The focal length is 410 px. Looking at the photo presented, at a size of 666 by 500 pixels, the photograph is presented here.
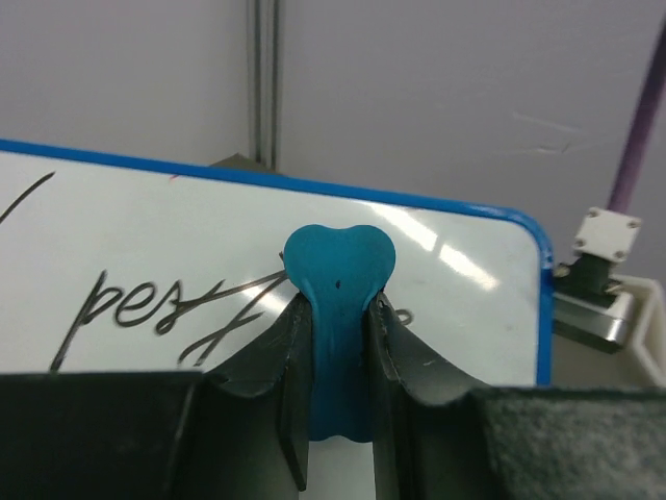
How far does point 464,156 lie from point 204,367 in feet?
1.104

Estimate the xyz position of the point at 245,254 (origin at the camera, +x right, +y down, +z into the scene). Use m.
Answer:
(-0.042, 0.002, 0.182)

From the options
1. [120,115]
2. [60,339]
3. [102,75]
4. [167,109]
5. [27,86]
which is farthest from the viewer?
[167,109]

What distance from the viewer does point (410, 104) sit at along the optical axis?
0.416 m

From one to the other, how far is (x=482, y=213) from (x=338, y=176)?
33.7cm

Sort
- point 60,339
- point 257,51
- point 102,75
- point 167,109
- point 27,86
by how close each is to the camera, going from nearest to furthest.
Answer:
point 60,339
point 27,86
point 102,75
point 167,109
point 257,51

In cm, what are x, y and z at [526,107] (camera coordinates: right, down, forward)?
(16.8, -12.7, 36.0)

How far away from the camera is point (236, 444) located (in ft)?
0.179

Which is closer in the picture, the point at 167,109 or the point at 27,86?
the point at 27,86

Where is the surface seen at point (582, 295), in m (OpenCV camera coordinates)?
(0.101, 0.019, 0.168)

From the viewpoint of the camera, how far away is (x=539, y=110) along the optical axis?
0.355 m

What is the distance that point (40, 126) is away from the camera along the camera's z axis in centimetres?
32.4

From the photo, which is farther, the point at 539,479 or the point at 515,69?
the point at 515,69

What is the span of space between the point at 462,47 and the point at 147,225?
31.9 centimetres

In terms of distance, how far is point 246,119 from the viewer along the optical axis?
51.5cm

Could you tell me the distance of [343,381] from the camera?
12.7cm

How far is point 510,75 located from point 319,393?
339 mm

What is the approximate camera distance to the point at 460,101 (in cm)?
38.8

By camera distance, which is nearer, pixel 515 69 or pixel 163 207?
pixel 163 207

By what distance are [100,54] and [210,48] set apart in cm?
11.9

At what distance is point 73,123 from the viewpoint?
344 mm

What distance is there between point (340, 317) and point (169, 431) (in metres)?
0.087

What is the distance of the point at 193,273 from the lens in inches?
7.03
